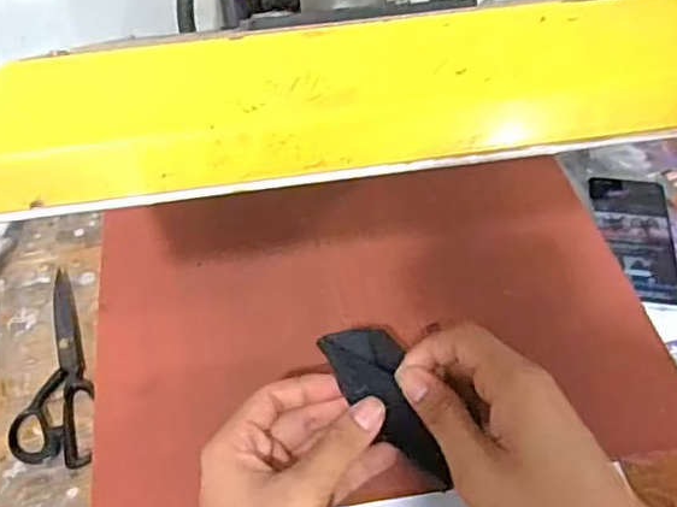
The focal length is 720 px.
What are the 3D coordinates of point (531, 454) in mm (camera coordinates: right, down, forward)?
(86, 90, 331)

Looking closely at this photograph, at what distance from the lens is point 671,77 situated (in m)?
0.26

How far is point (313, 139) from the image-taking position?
0.816 ft

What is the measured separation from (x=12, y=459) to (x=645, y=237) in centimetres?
61.3

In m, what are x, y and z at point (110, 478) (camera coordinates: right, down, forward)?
(-0.140, 0.138, 0.434)

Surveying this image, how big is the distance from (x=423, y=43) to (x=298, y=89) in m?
0.05

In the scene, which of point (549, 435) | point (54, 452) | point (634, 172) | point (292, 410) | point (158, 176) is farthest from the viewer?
point (634, 172)

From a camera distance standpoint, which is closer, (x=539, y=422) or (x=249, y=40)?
(x=249, y=40)

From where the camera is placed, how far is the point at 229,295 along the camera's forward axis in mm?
525

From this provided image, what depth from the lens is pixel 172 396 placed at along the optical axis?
47.6cm

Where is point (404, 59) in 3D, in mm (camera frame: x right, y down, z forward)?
(23, -70, 262)

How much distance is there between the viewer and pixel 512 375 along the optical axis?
0.34 metres

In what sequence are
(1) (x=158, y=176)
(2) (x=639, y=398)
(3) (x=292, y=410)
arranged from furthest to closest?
1. (2) (x=639, y=398)
2. (3) (x=292, y=410)
3. (1) (x=158, y=176)

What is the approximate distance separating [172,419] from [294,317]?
4.41 inches

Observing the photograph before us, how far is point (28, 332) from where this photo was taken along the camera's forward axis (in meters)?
0.69

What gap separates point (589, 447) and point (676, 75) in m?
0.17

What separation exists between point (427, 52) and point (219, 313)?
302mm

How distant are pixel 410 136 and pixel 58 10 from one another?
58.9 centimetres

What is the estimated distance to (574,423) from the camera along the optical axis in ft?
1.11

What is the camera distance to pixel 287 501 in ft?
1.11

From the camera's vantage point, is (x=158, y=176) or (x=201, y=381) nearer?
(x=158, y=176)

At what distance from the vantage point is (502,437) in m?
0.34

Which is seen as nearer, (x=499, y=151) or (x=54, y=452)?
(x=499, y=151)
